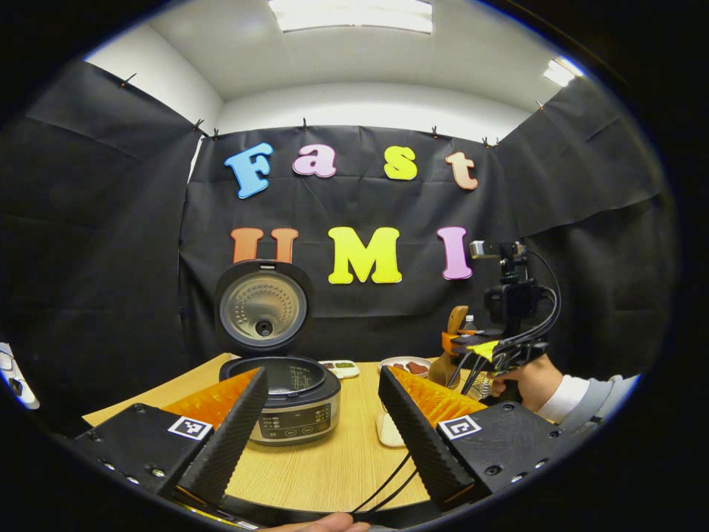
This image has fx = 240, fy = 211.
camera-to-rice cooker at [282, 403] distance:
291mm
the white rice container at [387, 432] range from camera:
332mm
Euclidean distance the white rice container at [387, 432] to the rice cooker at [282, 403]:
212mm
closer one (the point at [453, 403], the point at [351, 333]):
the point at [453, 403]
